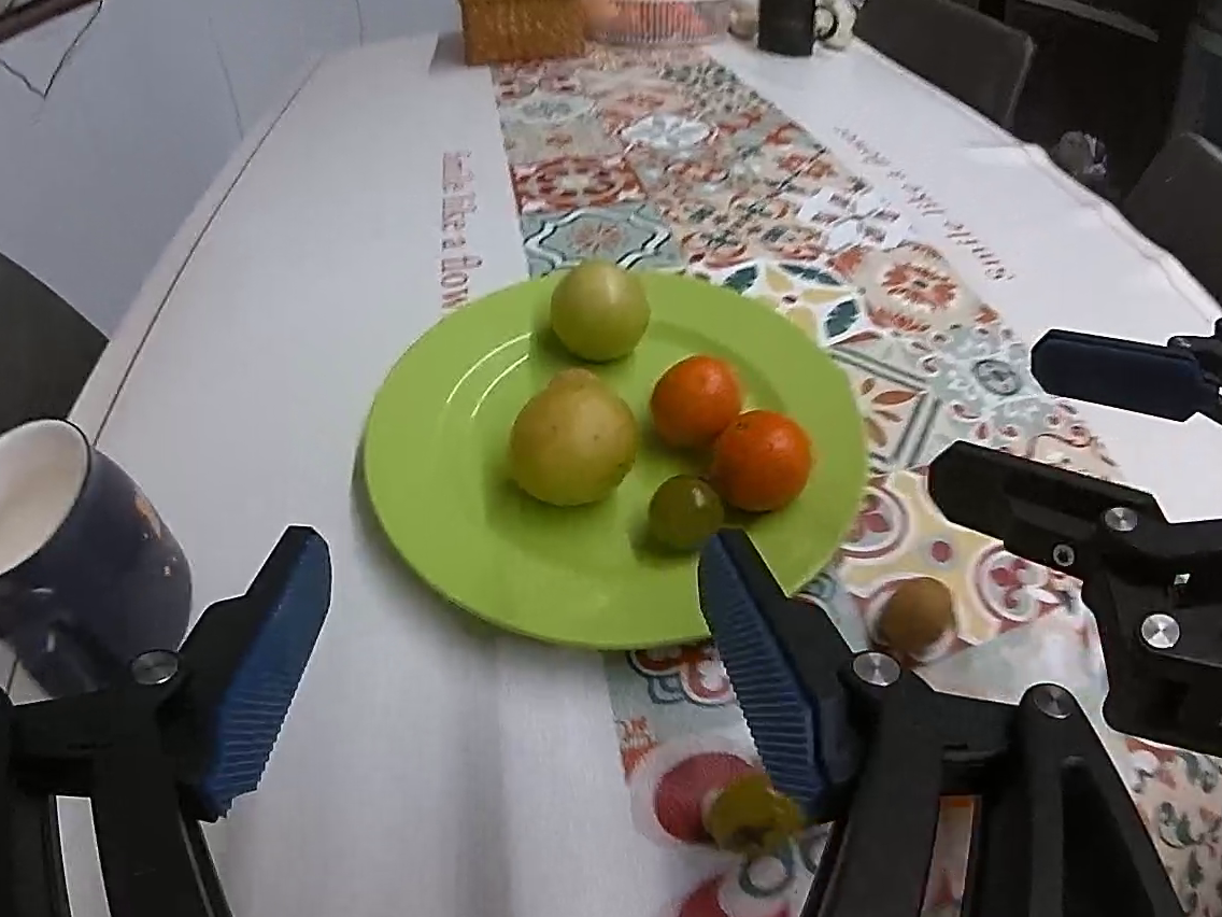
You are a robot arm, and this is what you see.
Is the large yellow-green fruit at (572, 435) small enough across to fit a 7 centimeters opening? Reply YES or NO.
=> YES
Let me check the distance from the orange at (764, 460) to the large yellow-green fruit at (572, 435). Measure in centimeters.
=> Approximately 7.3 centimeters.
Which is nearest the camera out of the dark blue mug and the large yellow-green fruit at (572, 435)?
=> Looks like the dark blue mug.
